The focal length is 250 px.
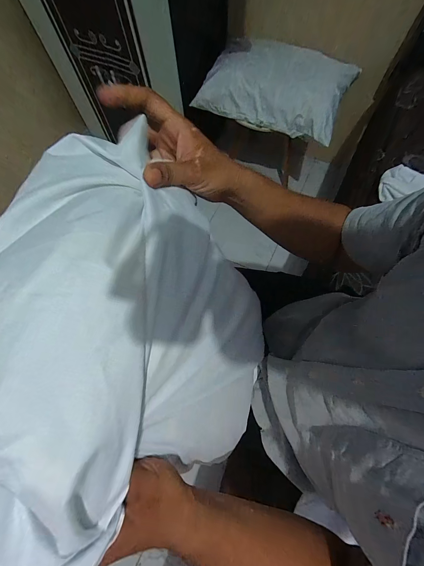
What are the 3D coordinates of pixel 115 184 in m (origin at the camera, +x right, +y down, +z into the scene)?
(-0.090, -0.092, 0.235)

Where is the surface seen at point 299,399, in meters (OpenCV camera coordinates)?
(0.135, 0.179, 0.385)

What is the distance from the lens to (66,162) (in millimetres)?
225

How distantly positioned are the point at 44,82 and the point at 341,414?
5.733 feet

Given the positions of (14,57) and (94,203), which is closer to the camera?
(94,203)

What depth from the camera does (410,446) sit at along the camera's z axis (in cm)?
22.0

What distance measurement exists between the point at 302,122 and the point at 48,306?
1.12 metres

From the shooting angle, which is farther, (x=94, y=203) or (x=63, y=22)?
(x=63, y=22)

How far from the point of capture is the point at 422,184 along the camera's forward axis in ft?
2.17

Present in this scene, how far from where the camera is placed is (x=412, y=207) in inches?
11.44

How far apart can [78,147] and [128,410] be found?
0.24 metres

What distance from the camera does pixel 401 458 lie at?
0.22 m

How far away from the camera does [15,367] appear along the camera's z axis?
5.09 inches

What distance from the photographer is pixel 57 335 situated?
0.14 m

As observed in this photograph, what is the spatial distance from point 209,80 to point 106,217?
1.13m

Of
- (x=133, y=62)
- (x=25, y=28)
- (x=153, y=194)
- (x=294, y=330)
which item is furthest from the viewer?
(x=25, y=28)

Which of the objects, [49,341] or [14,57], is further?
[14,57]

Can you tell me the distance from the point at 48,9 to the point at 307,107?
971 millimetres

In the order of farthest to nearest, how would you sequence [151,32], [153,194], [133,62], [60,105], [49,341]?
[60,105] → [133,62] → [151,32] → [153,194] → [49,341]

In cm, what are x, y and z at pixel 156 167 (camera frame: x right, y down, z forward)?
(-5.5, -11.4, 24.7)

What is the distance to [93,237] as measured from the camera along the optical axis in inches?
6.76

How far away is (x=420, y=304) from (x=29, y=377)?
0.33m

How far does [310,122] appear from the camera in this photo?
950 mm
